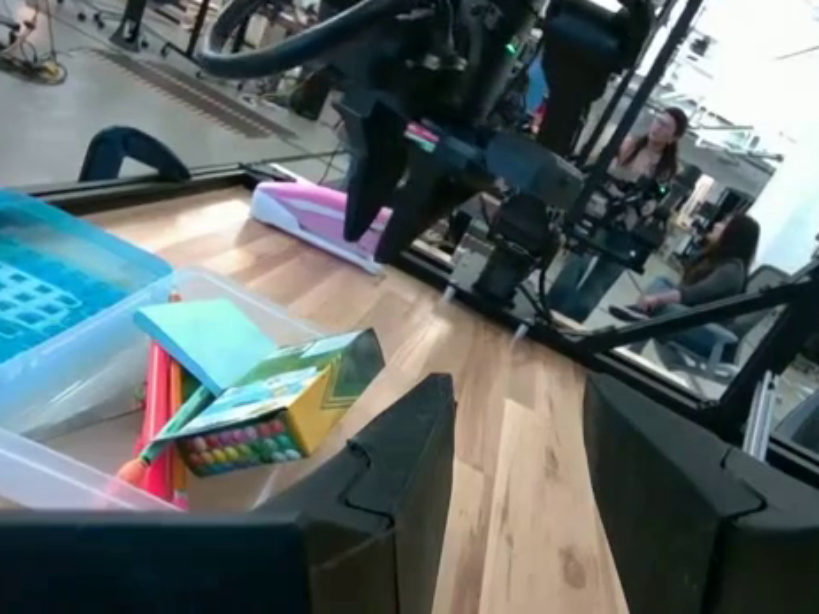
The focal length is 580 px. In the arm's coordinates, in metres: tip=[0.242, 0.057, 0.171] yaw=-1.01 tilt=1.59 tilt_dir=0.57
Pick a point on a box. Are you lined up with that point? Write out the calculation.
Box: at (84, 441)
Spot straight below the gripper: below the picture
Offset right in the picture ≈ -0.140 m
Offset up in the picture ≈ 0.152 m
Picture right, in the arm's axes = (cos(yaw), sin(yaw)) = (cos(-1.01), sin(-1.01)) = (0.532, -0.847)
Picture up, in the arm's axes = (-sin(yaw), cos(yaw)) = (0.847, 0.532)
Move = offset right · picture right + offset up · picture up = -0.140 · (0.532, -0.847) + 0.152 · (0.847, 0.532) = (0.054, 0.199) m
New position = tip + move = (0.242, 0.057) + (0.054, 0.199) = (0.296, 0.256) m
Length of the move = √(0.054² + 0.199²) = 0.206 m
Lined up (within 0.02 m)? 0.206 ≥ 0.02, so no
